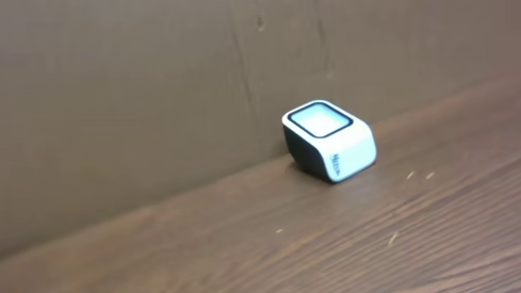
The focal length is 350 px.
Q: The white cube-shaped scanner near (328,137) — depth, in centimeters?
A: About 49.0 cm
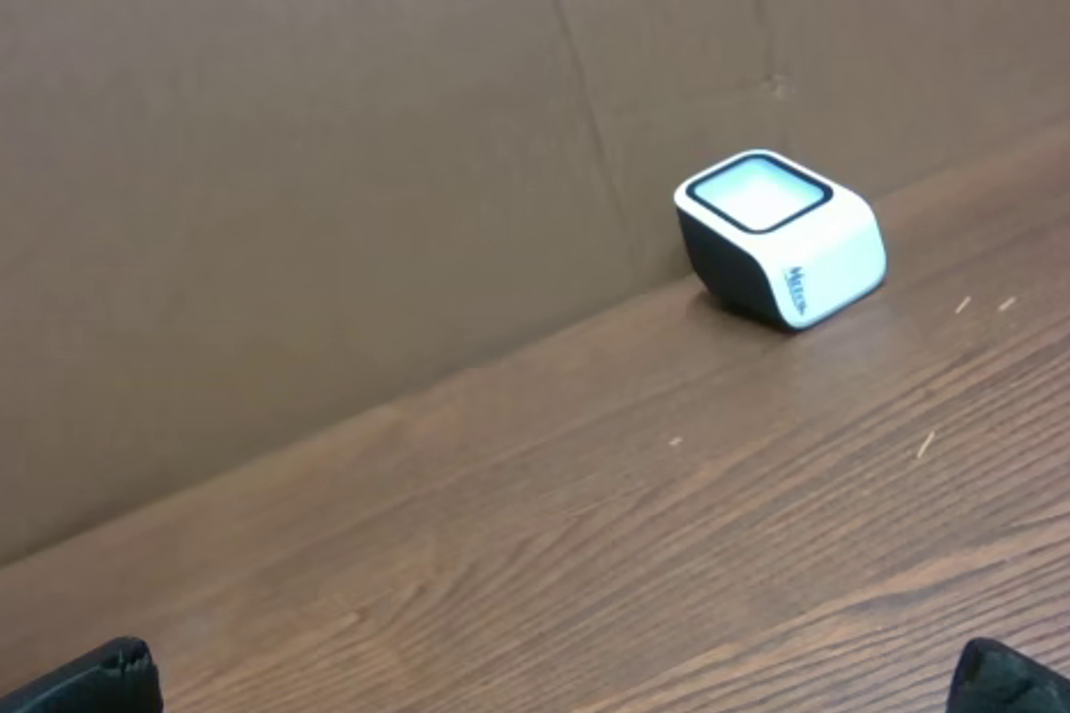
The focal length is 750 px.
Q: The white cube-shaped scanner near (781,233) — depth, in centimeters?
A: About 47.4 cm
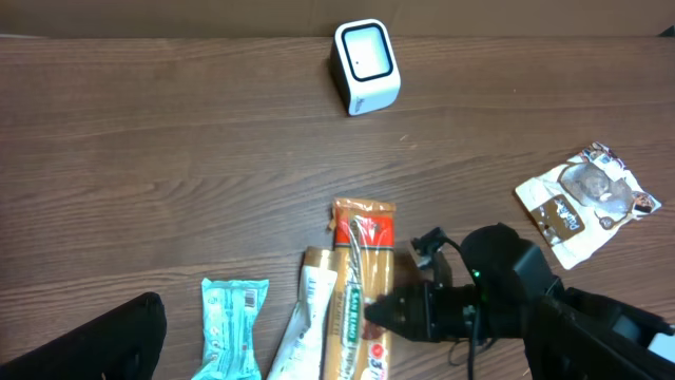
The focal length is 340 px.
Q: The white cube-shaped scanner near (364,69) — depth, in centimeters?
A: About 53.0 cm
